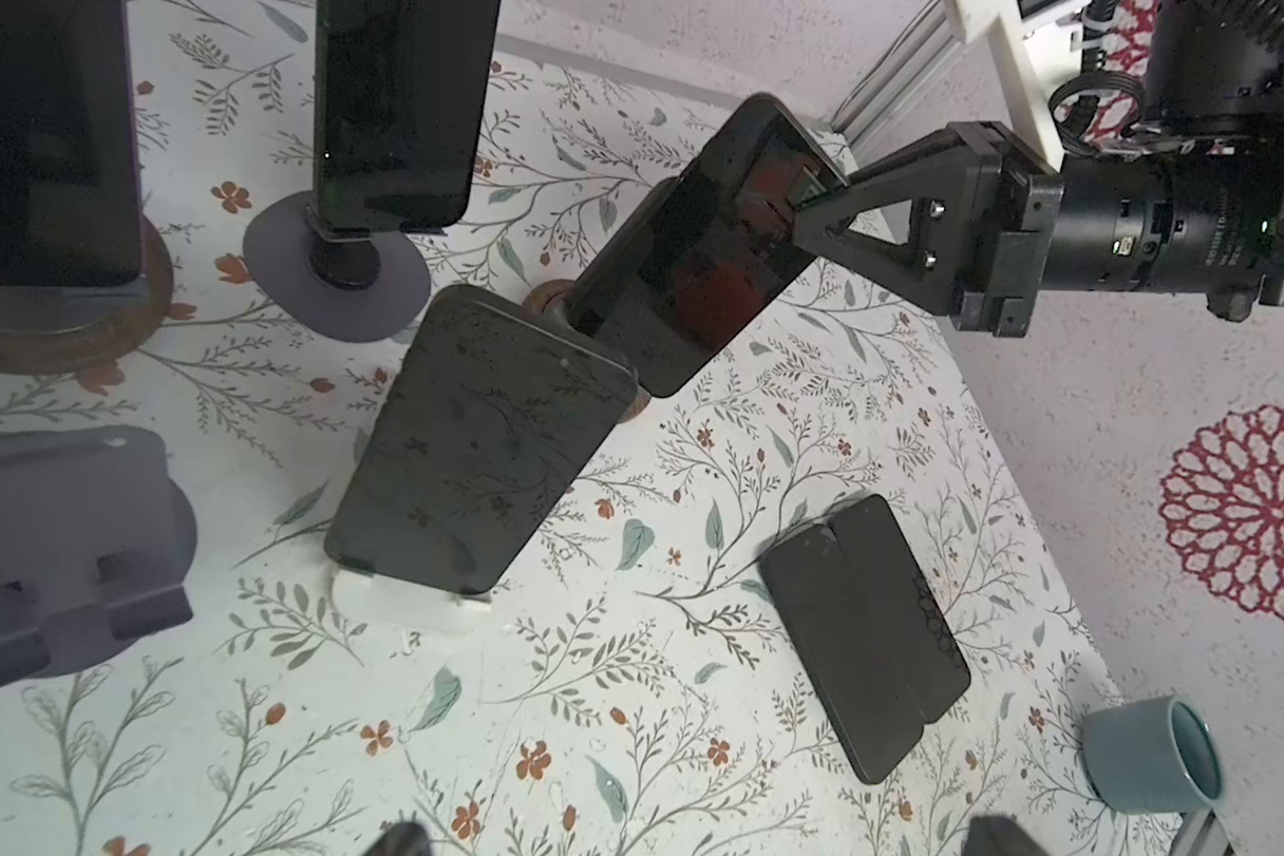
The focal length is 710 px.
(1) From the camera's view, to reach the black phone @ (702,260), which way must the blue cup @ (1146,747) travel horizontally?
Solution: Left.
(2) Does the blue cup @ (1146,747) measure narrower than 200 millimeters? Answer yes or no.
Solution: Yes.
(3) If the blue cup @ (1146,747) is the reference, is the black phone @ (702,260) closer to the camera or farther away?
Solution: Closer.
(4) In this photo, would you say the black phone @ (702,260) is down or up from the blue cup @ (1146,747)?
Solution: Up.
